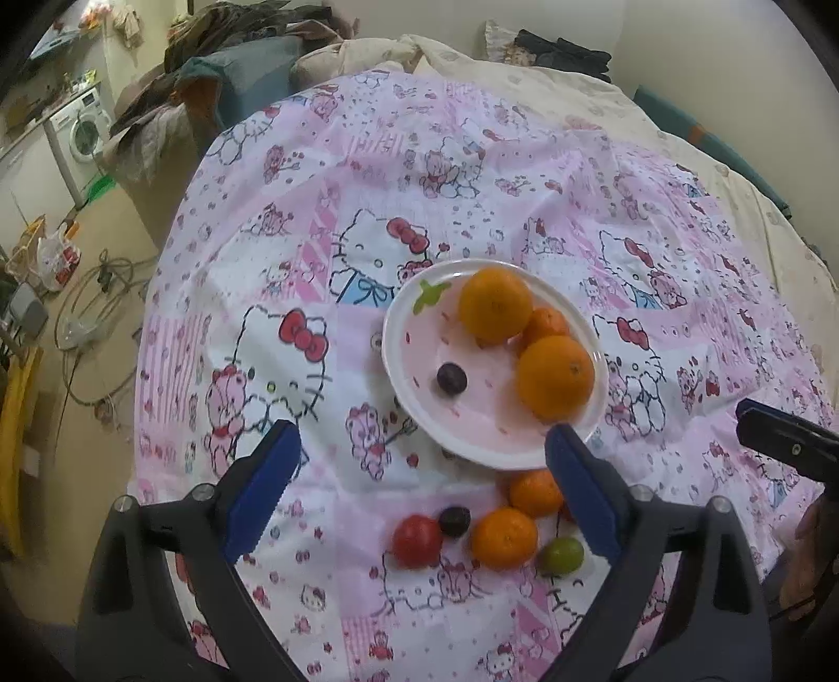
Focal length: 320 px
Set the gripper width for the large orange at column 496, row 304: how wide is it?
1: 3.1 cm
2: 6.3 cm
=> 2
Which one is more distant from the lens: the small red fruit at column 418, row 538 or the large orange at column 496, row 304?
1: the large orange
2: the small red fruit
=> 1
